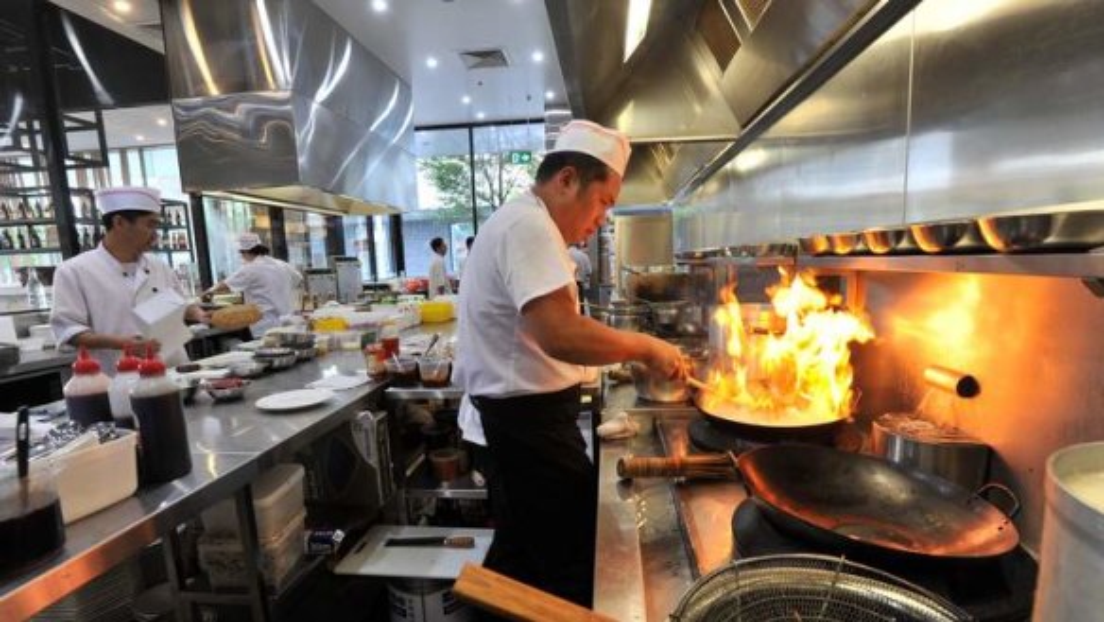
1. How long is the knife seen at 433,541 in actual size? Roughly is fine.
Approximately 31 cm.
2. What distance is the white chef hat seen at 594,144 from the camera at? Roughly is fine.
Approximately 161 cm.
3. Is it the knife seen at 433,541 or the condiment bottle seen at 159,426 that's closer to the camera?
The condiment bottle.
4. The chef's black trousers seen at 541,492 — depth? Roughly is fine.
Approximately 164 cm.
